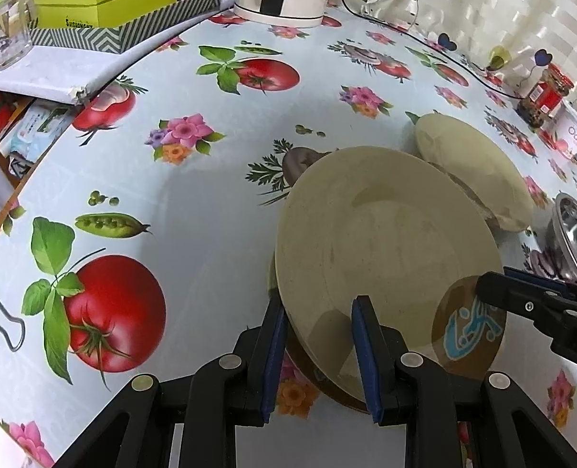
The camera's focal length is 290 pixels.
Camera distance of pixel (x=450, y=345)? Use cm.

13.0

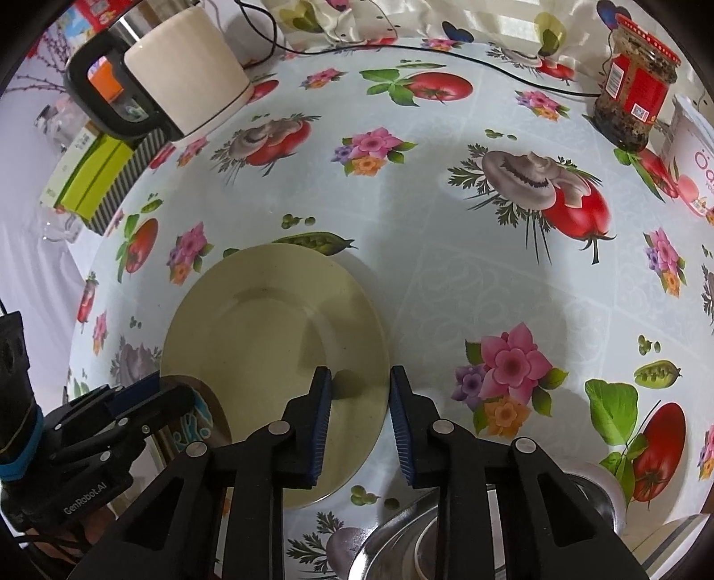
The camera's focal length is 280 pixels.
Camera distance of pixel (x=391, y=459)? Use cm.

11.9

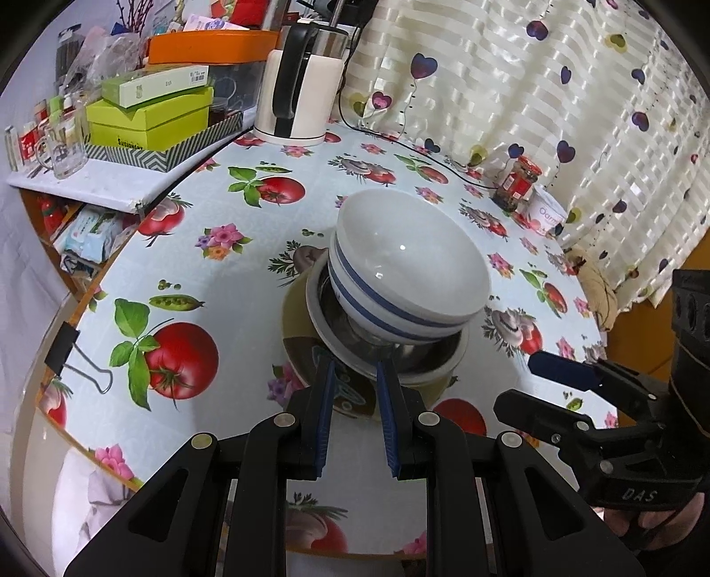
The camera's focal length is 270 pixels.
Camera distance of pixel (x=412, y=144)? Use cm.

60.6

